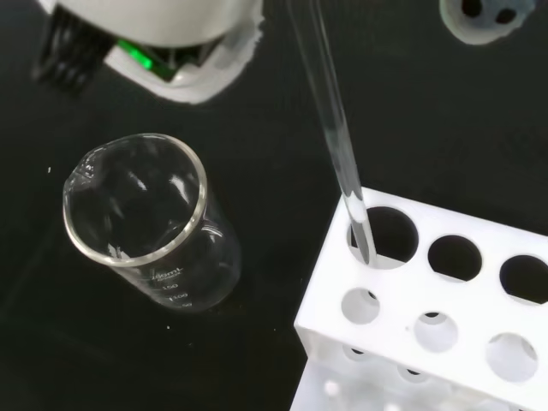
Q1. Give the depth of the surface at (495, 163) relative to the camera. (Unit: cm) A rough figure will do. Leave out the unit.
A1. 32

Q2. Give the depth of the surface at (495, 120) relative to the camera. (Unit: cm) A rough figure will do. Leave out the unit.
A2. 34

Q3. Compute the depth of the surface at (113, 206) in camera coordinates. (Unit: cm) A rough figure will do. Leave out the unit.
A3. 27

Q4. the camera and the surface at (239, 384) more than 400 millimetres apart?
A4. No

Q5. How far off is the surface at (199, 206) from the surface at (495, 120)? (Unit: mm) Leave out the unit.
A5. 210

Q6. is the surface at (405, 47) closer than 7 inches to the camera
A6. No

